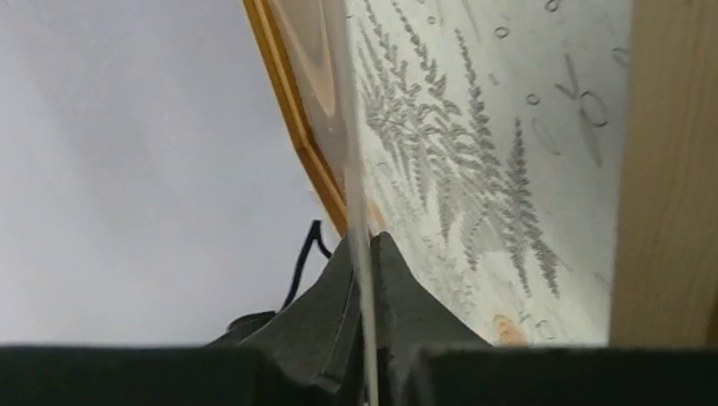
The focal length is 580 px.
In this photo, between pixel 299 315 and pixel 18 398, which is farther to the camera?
pixel 299 315

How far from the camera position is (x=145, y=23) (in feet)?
1.92

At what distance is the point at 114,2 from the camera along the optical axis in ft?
1.86

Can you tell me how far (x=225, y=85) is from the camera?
25.56 inches

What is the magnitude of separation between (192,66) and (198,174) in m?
0.13

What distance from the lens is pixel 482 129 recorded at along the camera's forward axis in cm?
15.1

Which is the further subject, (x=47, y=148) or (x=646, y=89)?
(x=47, y=148)

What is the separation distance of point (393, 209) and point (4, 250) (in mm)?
551

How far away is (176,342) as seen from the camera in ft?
2.69

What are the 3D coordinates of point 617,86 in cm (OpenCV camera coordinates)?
(4.1, -1.9, 9.1)

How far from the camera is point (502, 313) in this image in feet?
0.66

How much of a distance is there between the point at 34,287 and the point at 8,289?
0.087ft

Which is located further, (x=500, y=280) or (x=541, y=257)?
(x=500, y=280)

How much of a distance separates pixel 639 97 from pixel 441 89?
0.354 ft

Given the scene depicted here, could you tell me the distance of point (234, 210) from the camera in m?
0.74

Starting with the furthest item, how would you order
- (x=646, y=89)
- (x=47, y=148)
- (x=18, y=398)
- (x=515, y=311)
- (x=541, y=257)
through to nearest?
(x=47, y=148) > (x=515, y=311) > (x=541, y=257) > (x=646, y=89) > (x=18, y=398)

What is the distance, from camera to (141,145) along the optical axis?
65.5 centimetres

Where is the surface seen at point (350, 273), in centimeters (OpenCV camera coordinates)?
(-0.2, 1.3, 10.9)

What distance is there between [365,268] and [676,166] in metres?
0.06

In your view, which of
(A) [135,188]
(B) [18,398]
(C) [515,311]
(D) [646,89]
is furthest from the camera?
(A) [135,188]

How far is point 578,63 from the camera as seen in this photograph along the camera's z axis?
0.10 m

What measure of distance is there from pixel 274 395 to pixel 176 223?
718mm

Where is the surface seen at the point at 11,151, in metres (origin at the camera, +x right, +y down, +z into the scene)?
(-0.363, -0.054, 0.609)
